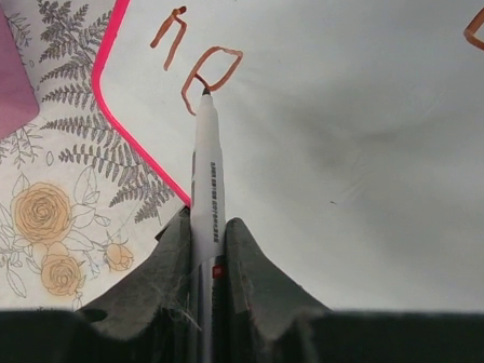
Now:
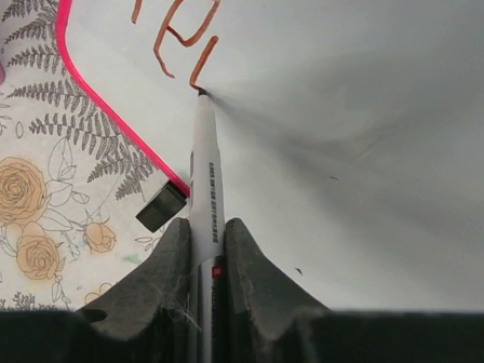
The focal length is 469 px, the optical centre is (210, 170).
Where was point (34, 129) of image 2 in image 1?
[62, 157]
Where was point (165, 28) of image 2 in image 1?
[193, 75]
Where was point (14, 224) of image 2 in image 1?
[40, 243]
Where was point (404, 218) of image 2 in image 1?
[392, 238]
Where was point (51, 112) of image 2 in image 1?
[79, 143]
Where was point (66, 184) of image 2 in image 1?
[90, 208]
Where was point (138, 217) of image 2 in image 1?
[155, 239]
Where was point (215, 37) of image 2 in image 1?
[236, 84]
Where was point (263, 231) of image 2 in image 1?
[268, 252]
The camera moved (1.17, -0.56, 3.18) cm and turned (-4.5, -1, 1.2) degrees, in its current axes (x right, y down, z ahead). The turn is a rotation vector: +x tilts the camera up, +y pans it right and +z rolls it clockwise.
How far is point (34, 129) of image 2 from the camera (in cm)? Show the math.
Match in image 1: (62, 157)
Lens distortion: small
Corrected for the turn = (62, 157) rotated by (4.5, 1, -1.2) degrees = (70, 123)
Disparity in x = 70 - 34 = 36 px
Pixels from centre = 70 - 210 = -140 px
Depth = (focal length * move right - pixels from centre * move ahead) / disparity = (469 * 1.17 - (-140) * 3.18) / 36 = (548.73 - (-445.2)) / 36 = 993.93 / 36 = 27.6 cm
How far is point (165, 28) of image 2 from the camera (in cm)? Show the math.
Match in image 1: (193, 75)
Lens distortion: small
Corrected for the turn = (193, 75) rotated by (4.5, 1, -1.2) degrees = (199, 36)
Disparity in x = 199 - 165 = 34 px
Pixels from centre = 199 - 210 = -11 px
Depth = (focal length * move right - pixels from centre * move ahead) / disparity = (469 * 1.17 - (-11) * 3.18) / 34 = (548.73 - (-34.98)) / 34 = 583.71 / 34 = 17.2 cm
